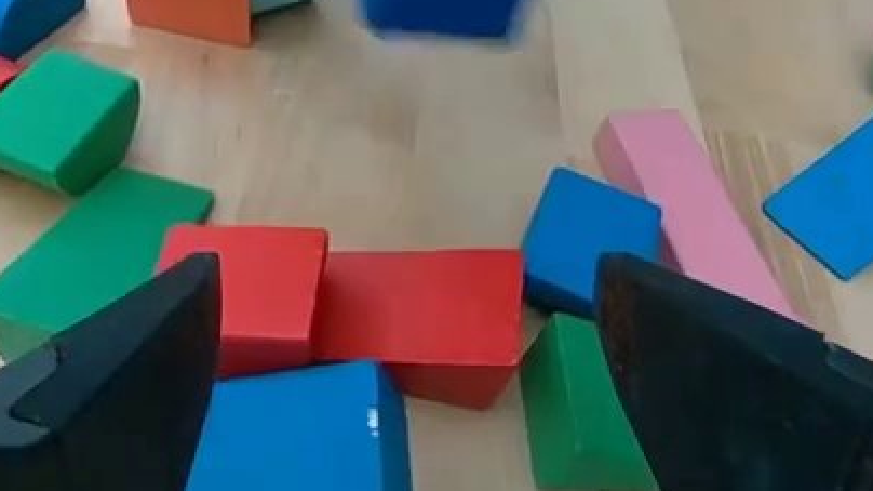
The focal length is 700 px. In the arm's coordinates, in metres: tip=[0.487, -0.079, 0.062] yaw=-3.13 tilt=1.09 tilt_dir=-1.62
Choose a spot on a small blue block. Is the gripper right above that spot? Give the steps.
Small blue block: pixel (867, 191)
Where the gripper would land: (367, 400)
Gap right in the image ≈ 0.150 m
Gap up in the image ≈ 0.074 m
Image right, in the arm's axes = (cos(yaw), sin(yaw)) = (cos(-3.13), sin(-3.13)) = (-1.000, -0.012)
Image up, in the arm's axes = (-sin(yaw), cos(yaw)) = (0.012, -1.000)
Move = gap right × image right + gap up × image up = 0.150 × (-1.000, -0.012) + 0.074 × (0.012, -1.000) = (-0.149, -0.076) m
Target = tip + move = (0.487, -0.079) + (-0.149, -0.076) = (0.338, -0.155) m
Distance to move = √((-0.149)² + (-0.076)²) = 0.167 m
Lined up (within 0.02 m)? 0.167 ≥ 0.02, so no
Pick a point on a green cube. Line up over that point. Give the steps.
Green cube: pixel (52, 133)
Where the gripper would land: (367, 400)
Gap right in the image ≈ -0.078 m
Gap up in the image ≈ 0.066 m
Image right, in the arm's axes = (cos(yaw), sin(yaw)) = (cos(-3.13), sin(-3.13)) = (-1.000, -0.012)
Image up, in the arm's axes = (-sin(yaw), cos(yaw)) = (0.012, -1.000)
Move = gap right × image right + gap up × image up = -0.078 × (-1.000, -0.012) + 0.066 × (0.012, -1.000) = (0.079, -0.065) m
Target = tip + move = (0.487, -0.079) + (0.079, -0.065) = (0.566, -0.144) m
Distance to move = √(0.079² + (-0.065)²) = 0.102 m
Lined up already (within 0.02 m)? 0.102 ≥ 0.02, so no
